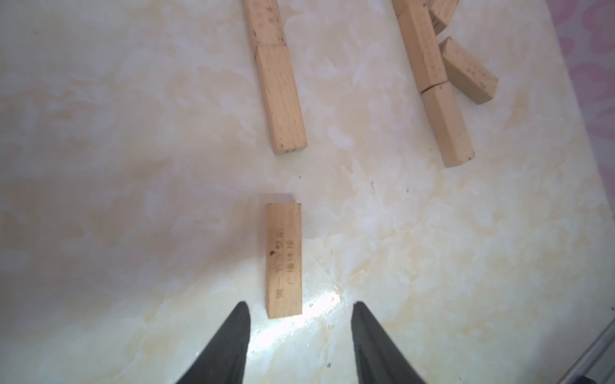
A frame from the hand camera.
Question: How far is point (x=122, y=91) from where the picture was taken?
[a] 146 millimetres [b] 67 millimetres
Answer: [a] 146 millimetres

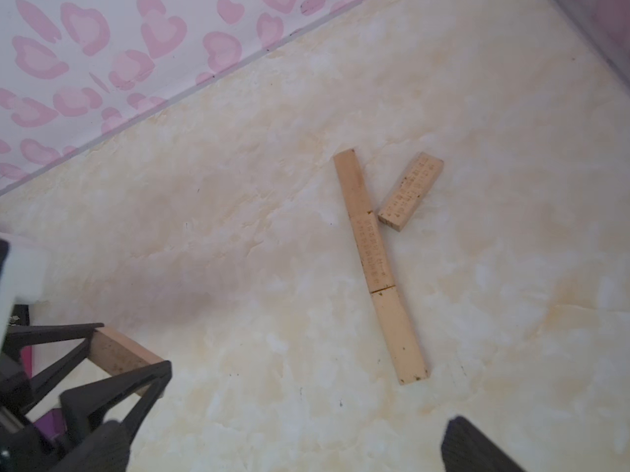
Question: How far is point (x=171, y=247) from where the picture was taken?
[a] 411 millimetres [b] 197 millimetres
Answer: [a] 411 millimetres

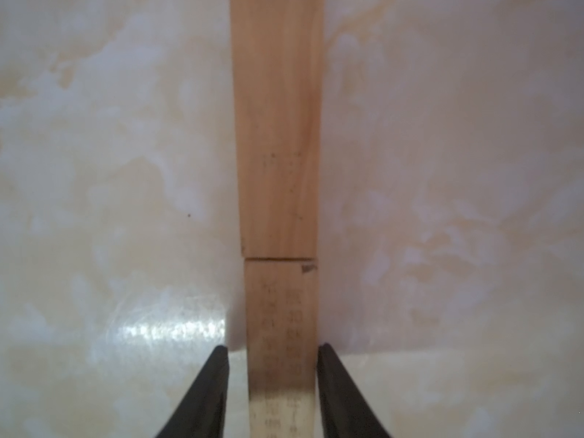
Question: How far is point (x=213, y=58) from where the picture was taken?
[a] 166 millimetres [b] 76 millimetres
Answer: [b] 76 millimetres

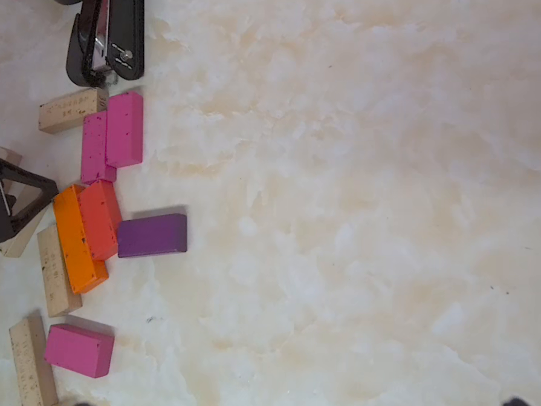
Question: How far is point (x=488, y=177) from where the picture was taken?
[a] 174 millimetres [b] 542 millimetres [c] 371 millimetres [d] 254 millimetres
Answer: [d] 254 millimetres

